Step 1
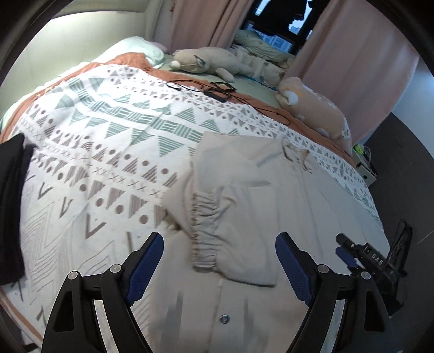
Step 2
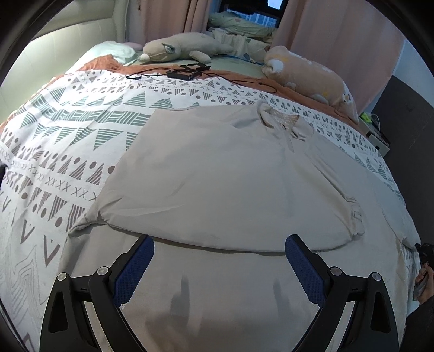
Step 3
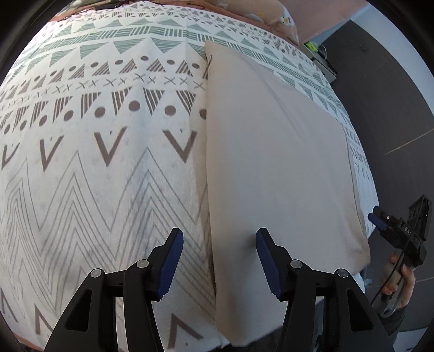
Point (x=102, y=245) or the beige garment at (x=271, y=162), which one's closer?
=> The nearer one is point (x=102, y=245).
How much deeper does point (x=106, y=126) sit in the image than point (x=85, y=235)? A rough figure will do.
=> About 29 mm further away.
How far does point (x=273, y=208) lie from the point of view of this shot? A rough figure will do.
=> Looks like 162 mm.
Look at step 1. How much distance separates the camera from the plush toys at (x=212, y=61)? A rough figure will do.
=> It's about 823 mm away.
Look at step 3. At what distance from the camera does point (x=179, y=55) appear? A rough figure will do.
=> Estimated at 208 mm.
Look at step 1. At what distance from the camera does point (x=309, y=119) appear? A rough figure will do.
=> It's roughly 849 mm from the lens.
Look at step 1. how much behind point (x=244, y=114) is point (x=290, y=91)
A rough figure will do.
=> It's 225 mm farther away.
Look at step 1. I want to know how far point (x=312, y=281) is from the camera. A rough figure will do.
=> It's 61 mm away.
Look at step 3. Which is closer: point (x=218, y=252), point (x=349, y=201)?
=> Point (x=218, y=252) is closest.
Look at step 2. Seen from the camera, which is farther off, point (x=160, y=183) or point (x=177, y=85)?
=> Point (x=177, y=85) is deeper.
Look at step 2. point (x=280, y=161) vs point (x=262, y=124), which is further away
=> Point (x=262, y=124).
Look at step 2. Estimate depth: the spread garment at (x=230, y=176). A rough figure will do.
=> 261 mm from the camera.
